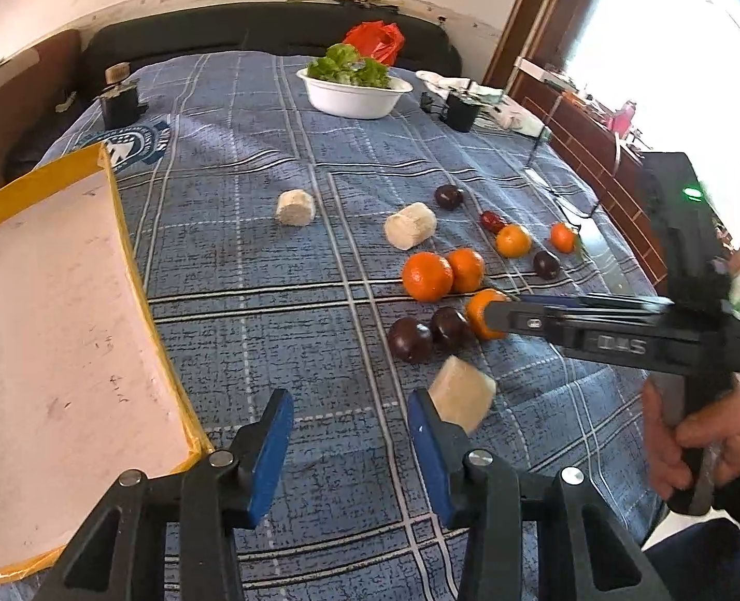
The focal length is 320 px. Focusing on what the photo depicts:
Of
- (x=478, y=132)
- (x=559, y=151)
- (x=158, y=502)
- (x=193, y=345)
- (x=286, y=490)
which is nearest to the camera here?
(x=158, y=502)

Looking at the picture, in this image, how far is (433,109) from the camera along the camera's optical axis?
46.8 centimetres

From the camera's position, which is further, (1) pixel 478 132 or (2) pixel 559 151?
(2) pixel 559 151

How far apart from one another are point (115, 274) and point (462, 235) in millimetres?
289

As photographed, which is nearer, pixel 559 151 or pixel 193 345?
pixel 193 345

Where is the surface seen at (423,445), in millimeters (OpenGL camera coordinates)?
(17, -45, -92)

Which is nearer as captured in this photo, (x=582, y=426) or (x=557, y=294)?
(x=582, y=426)

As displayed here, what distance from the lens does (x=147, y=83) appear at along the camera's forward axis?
0.357 metres

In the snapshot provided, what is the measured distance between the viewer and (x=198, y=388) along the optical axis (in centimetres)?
15.4

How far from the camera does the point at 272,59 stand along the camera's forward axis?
1.621ft

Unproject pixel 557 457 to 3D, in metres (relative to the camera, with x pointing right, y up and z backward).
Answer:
(0.133, -0.107, -0.175)

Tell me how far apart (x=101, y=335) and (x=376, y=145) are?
1.066 feet

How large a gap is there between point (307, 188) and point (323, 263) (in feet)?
0.286

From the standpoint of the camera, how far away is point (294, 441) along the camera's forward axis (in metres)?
0.153

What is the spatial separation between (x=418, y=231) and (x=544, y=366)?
144mm

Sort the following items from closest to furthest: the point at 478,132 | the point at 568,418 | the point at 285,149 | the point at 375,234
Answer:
the point at 568,418
the point at 375,234
the point at 285,149
the point at 478,132

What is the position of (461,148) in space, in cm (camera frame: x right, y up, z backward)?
(13.1, 21.3, -39.9)

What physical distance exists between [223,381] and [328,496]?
8.5cm

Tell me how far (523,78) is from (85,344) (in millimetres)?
1721

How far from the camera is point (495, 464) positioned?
7.1 cm

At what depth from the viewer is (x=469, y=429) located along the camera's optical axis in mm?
155

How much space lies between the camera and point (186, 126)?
0.285 m

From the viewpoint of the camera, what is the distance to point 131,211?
0.695 ft
